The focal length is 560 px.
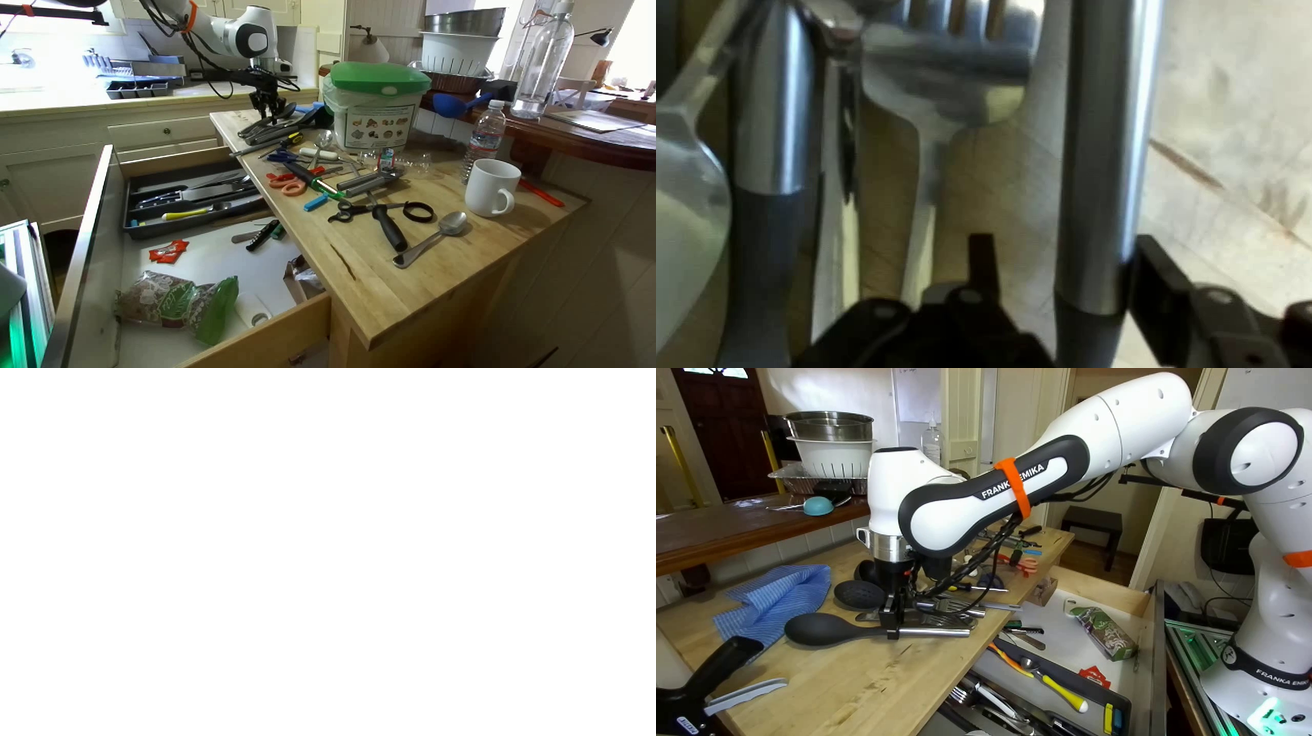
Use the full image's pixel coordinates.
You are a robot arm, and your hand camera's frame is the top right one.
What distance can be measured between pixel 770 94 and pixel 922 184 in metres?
0.050

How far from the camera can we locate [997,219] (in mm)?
176

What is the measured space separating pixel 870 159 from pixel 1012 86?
0.160ft

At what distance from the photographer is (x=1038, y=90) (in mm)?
162

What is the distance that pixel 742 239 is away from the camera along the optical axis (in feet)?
0.457

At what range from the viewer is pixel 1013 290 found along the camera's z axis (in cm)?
18.8

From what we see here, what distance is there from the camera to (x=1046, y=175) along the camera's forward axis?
0.566ft

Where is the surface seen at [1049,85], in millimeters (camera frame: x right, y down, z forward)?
(18, -28, 162)

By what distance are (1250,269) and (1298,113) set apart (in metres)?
0.054

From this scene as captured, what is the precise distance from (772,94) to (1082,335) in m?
0.105

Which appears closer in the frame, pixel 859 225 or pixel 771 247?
pixel 771 247

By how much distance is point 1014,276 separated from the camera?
0.185 metres

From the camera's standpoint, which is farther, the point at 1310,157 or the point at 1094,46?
the point at 1310,157

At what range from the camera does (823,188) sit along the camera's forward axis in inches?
5.72

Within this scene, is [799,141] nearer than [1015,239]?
Yes

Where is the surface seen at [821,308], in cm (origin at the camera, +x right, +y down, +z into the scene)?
(-4.8, 3.7, 16.3)

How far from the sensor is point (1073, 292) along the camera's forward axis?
0.523ft
